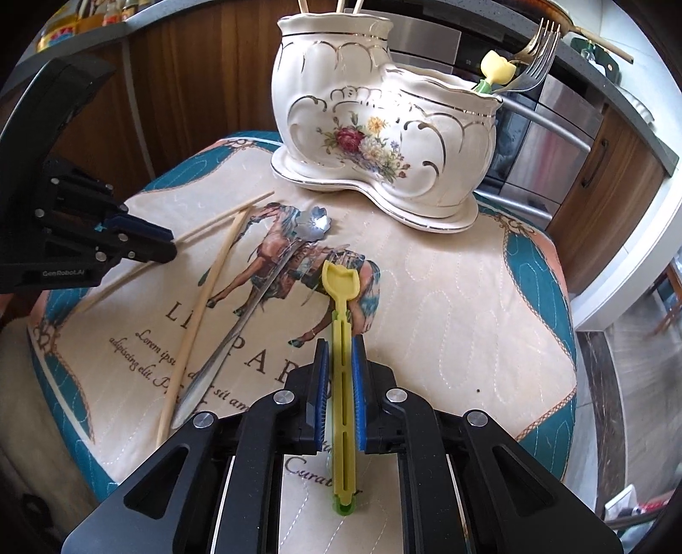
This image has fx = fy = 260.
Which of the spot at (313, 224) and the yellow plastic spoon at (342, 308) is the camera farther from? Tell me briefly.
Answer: The spot at (313, 224) is more distant.
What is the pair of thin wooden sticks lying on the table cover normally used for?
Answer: Picking up food
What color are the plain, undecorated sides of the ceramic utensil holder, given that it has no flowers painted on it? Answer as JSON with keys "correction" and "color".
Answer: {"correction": "The holder does have flowers painted on its side.", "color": "white"}
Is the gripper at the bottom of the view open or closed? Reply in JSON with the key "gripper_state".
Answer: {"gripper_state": "closed"}
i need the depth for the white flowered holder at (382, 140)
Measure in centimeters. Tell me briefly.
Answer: Around 14.6 cm.
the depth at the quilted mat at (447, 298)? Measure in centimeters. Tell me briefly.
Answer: The camera is 15.9 cm from the quilted mat at (447, 298).
